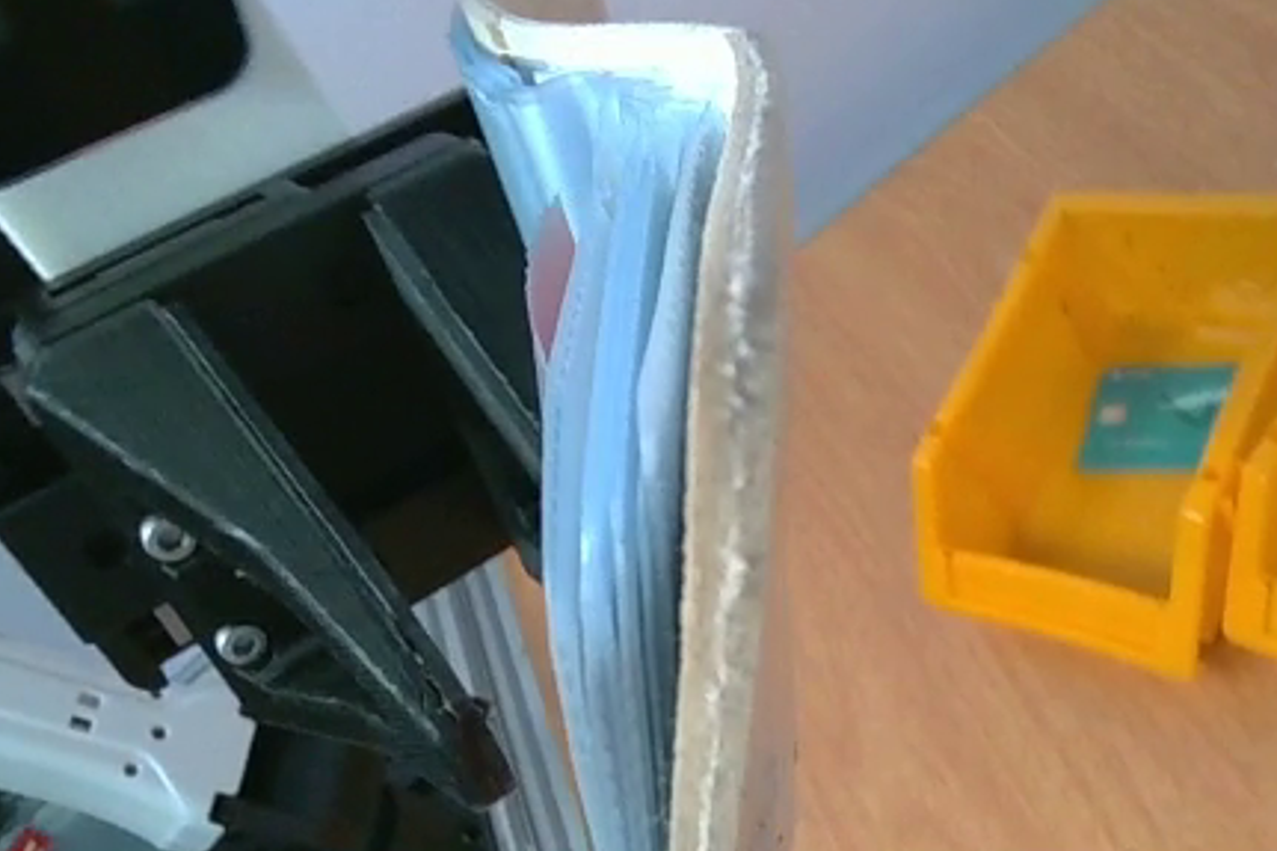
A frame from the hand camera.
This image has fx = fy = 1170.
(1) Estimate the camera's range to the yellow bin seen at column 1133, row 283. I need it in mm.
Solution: 506 mm
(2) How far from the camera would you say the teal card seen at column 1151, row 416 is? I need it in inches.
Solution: 20.0 in
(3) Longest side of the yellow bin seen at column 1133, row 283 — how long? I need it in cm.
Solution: 18.1 cm
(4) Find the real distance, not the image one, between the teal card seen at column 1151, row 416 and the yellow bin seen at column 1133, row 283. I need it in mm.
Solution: 59 mm
